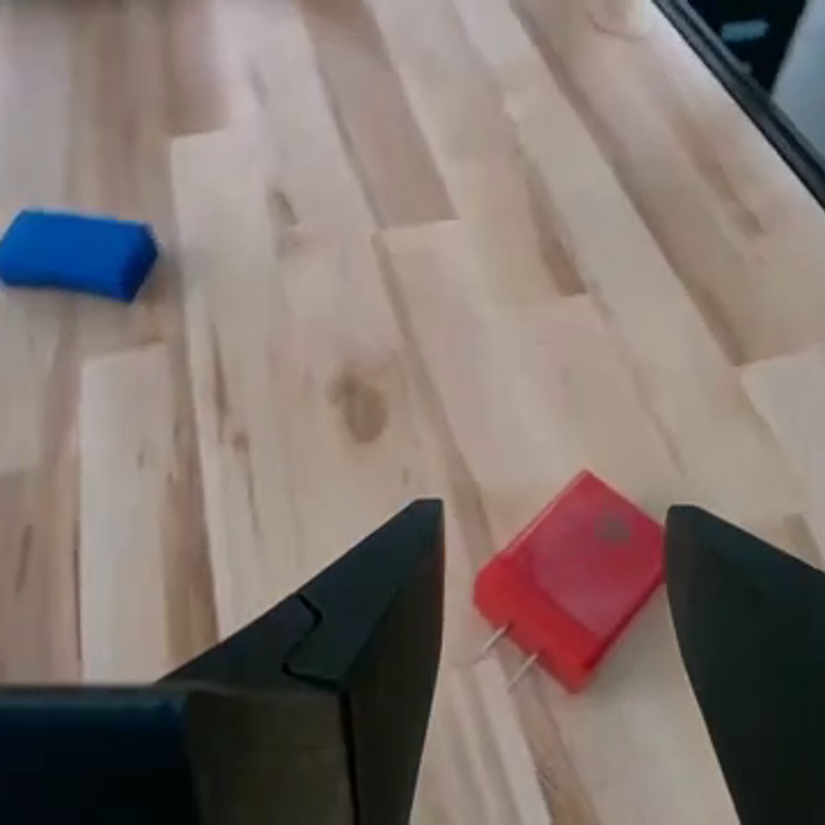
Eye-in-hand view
**With y measured upward from the image's bottom edge, is the y of the blue block located at (79, 253) greater than the y of the red plug adapter?
(A) no
(B) yes**
B

**Measured horizontally, which is nearer the right border of the photo: the red plug adapter or the blue block located at (79, 253)?
(A) the red plug adapter
(B) the blue block**
A

**If the red plug adapter and the blue block located at (79, 253) exchange spots in this image, where does the blue block located at (79, 253) sit relative to the red plug adapter, left or right?
(A) left
(B) right**
B

